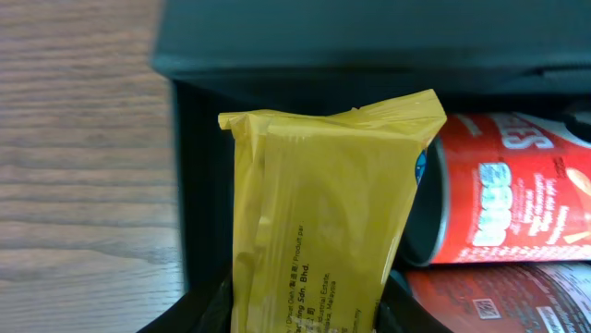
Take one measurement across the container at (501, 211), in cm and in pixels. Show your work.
Real span ≈ 6.0 cm
Edges: (495, 113), (495, 261)
Span in pixels = 261 - 113 = 148 px
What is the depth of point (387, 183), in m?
0.068
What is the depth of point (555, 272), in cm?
13.8
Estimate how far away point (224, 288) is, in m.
0.074
